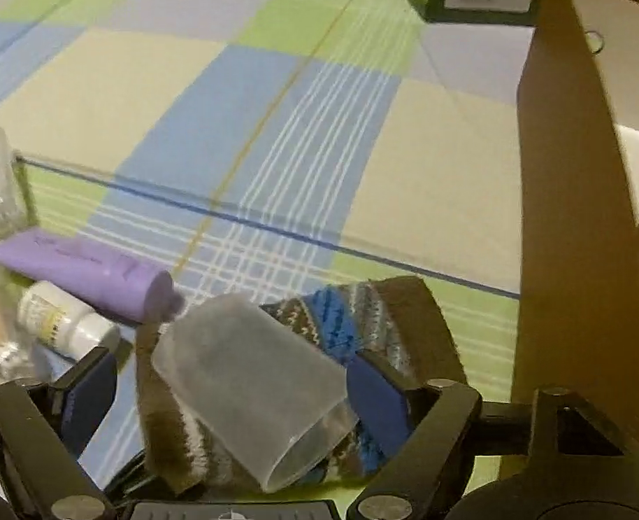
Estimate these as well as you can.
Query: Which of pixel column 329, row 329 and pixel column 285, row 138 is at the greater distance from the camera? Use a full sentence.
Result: Of pixel column 329, row 329 and pixel column 285, row 138, the camera is farther from pixel column 285, row 138.
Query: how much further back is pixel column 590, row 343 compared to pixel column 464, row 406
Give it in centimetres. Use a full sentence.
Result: From the camera, pixel column 590, row 343 is more distant than pixel column 464, row 406 by 6.7 centimeters.
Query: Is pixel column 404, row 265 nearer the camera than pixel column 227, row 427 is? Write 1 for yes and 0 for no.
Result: 0
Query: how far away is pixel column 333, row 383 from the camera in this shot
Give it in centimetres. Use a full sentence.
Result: Pixel column 333, row 383 appears at a camera distance of 18.2 centimeters.
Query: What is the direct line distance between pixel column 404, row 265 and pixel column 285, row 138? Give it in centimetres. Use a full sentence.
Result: The real-world distance between pixel column 404, row 265 and pixel column 285, row 138 is approximately 11.8 centimeters.
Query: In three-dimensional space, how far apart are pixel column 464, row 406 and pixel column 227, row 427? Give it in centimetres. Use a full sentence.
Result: The 3D distance between pixel column 464, row 406 and pixel column 227, row 427 comes to 10.4 centimeters.
